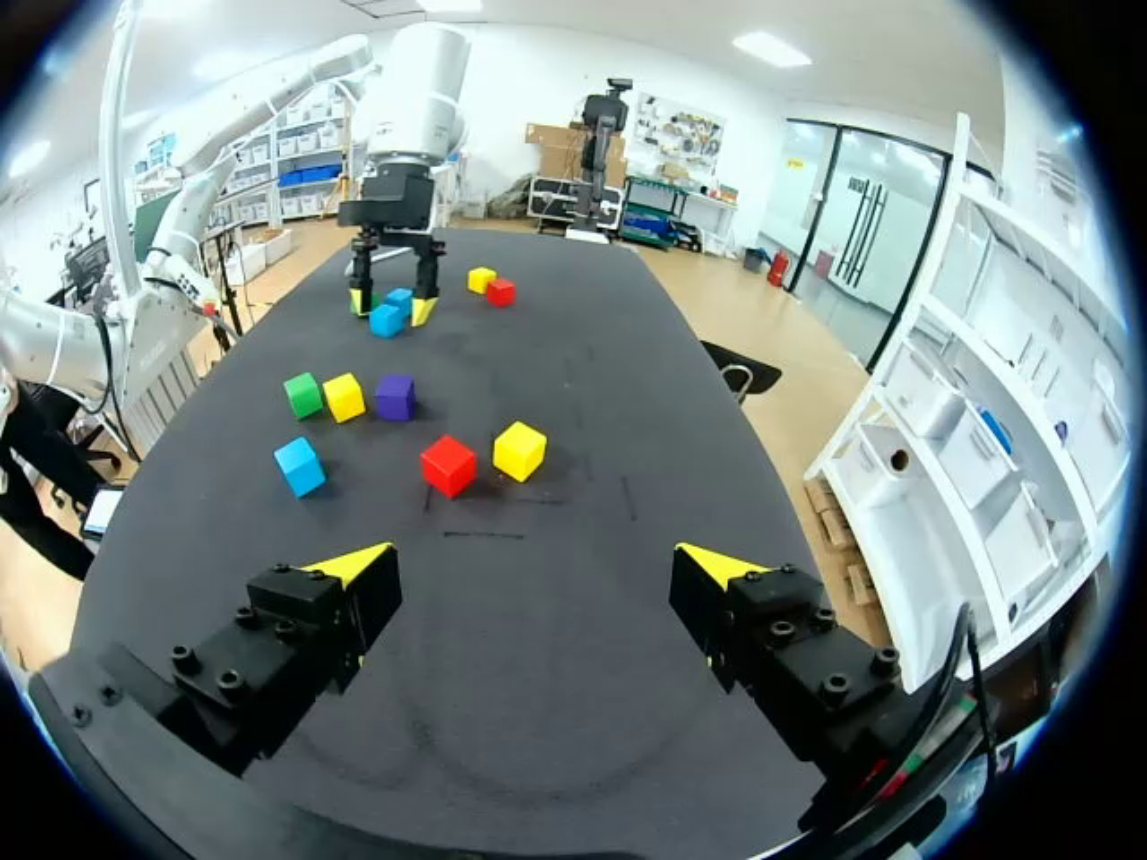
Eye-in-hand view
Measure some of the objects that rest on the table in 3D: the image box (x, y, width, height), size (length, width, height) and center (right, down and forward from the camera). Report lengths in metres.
1. red cube: [421, 435, 58, 63]; [0.034, 0.031, 0.030]; [-0.094, 0.031, 0.279] m
2. yellow cube: [493, 421, 54, 61]; [0.034, 0.031, 0.031]; [-0.043, 0.020, 0.304] m

